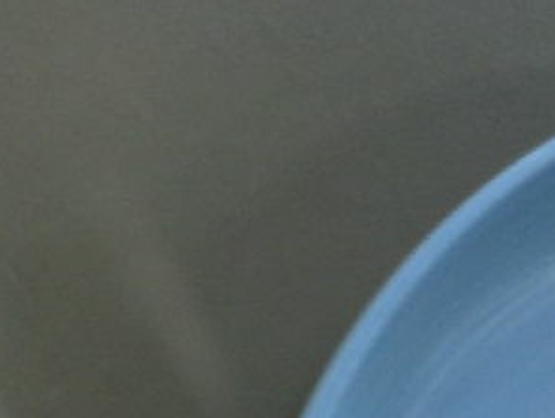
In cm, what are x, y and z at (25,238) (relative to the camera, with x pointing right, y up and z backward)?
(-4.3, -0.5, -14.5)

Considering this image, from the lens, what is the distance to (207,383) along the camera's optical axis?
154 millimetres

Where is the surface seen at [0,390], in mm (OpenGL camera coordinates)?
(-47, -31, -145)

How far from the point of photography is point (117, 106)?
0.148 m

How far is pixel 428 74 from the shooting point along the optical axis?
163 mm

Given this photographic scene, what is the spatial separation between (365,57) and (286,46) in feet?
0.048

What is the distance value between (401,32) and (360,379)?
62 millimetres

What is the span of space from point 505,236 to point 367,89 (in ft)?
0.115

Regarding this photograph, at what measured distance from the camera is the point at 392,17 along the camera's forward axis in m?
0.161

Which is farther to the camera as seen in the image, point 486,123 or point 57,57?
point 486,123

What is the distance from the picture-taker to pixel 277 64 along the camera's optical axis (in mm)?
156

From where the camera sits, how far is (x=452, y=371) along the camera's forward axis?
156 millimetres

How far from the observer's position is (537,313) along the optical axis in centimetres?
15.8

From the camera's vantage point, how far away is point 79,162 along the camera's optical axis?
147 millimetres

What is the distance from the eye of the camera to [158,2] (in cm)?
15.0

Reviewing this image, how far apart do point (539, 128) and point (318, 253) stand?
4.8cm

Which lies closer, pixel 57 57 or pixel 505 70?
pixel 57 57

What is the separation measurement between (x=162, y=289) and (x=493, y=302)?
5.8 cm

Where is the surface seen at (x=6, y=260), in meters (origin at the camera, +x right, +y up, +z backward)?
(-0.046, -0.009, -0.144)

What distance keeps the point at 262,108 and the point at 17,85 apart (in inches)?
1.66
